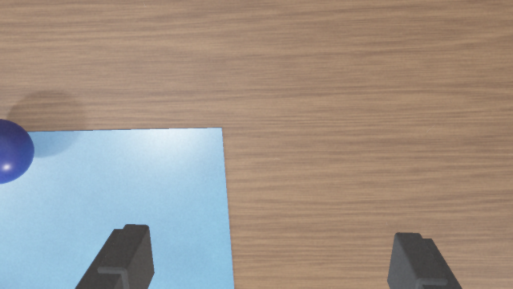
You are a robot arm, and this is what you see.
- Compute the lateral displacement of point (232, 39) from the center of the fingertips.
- 2.6 centimeters left.
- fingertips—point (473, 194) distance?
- 22.0 centimeters.
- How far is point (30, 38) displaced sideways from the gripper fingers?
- 15.4 centimeters left.
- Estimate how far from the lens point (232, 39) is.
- 24.3 centimeters.
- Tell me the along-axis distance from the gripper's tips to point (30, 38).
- 15.7 centimeters.
